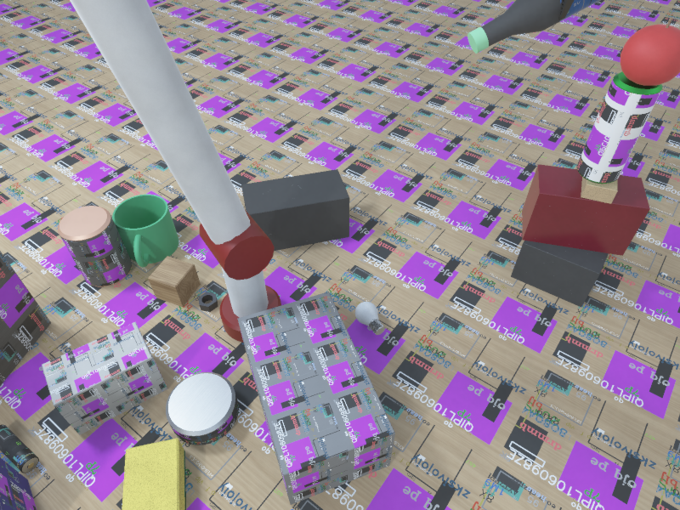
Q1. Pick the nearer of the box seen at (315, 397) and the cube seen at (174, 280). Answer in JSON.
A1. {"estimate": "box"}

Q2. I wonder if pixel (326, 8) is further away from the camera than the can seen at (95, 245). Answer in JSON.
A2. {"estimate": true}

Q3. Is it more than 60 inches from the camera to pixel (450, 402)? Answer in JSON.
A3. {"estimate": false}

